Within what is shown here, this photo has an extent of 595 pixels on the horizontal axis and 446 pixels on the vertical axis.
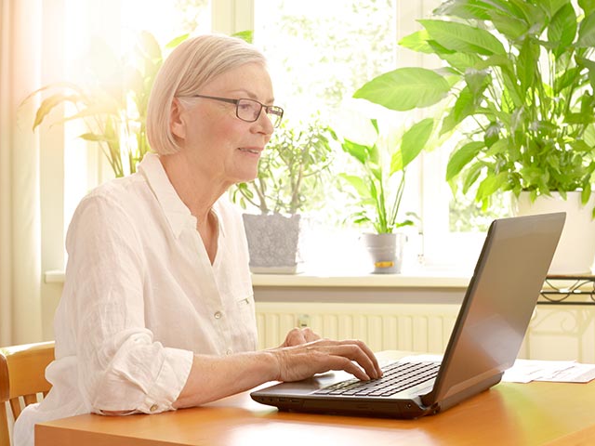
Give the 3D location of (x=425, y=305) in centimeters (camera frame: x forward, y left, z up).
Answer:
(321, -44, -29)

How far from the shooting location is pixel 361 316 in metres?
3.25

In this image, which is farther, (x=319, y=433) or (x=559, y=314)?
(x=559, y=314)

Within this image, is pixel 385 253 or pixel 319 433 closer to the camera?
pixel 319 433

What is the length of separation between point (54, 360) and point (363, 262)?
2114 millimetres

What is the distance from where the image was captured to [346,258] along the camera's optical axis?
11.9 ft

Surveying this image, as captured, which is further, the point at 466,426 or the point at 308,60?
the point at 308,60

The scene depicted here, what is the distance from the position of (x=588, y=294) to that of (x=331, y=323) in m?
0.90

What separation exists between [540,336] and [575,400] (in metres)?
1.69

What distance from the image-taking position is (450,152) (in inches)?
132

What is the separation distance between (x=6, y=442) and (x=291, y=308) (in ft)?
6.04

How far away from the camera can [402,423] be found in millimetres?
1147

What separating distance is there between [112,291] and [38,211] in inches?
85.7

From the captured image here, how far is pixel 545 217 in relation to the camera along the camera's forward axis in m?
1.32

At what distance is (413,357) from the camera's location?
1.77 metres

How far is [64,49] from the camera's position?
11.5ft

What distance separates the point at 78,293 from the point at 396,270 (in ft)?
6.87

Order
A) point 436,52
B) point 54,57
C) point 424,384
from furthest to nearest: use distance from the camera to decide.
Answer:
point 54,57, point 436,52, point 424,384

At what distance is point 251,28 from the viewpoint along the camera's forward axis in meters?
3.67

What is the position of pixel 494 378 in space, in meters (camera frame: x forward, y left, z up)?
(1.43, -0.30, -0.24)

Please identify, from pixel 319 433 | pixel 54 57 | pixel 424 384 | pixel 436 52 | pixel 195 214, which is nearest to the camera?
pixel 319 433

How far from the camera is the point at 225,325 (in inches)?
66.0

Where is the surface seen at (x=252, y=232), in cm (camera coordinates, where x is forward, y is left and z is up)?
(335, 16, -4)
